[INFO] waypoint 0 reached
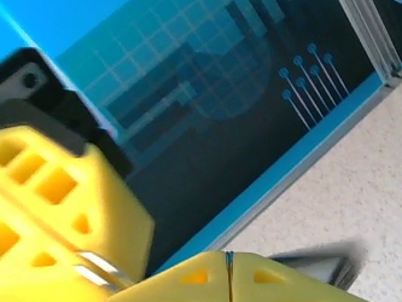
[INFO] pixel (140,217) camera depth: 14.0 cm
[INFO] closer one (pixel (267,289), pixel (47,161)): pixel (267,289)
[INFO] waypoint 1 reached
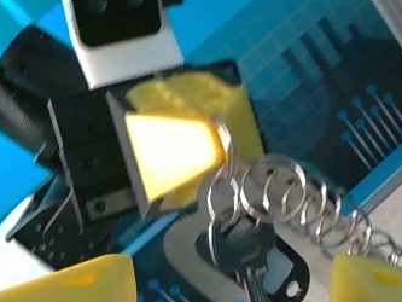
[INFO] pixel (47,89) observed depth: 28.8 cm
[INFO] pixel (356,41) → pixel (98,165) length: 71.9 cm
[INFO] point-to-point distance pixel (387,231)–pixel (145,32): 66.3 cm
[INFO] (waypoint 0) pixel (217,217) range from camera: 91.6 cm
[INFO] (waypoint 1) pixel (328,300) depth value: 75.8 cm
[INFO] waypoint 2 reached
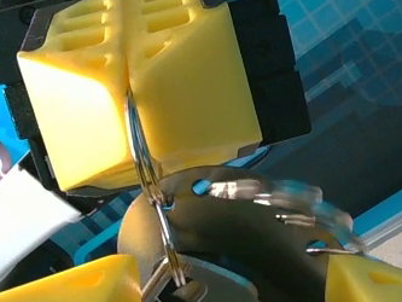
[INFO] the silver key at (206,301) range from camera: 10.1 cm
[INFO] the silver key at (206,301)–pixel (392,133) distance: 73.0 cm
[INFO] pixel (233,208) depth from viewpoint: 9.5 cm
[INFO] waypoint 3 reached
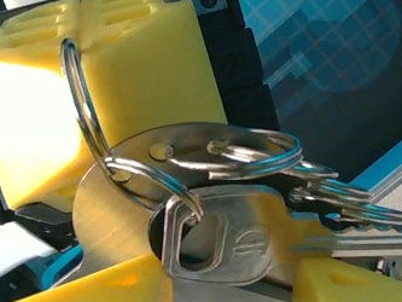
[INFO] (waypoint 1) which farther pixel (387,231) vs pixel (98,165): pixel (387,231)
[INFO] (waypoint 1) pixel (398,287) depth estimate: 7.6 cm
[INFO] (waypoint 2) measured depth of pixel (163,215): 9.7 cm
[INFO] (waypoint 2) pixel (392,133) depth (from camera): 75.8 cm
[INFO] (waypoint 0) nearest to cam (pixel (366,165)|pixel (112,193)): pixel (112,193)
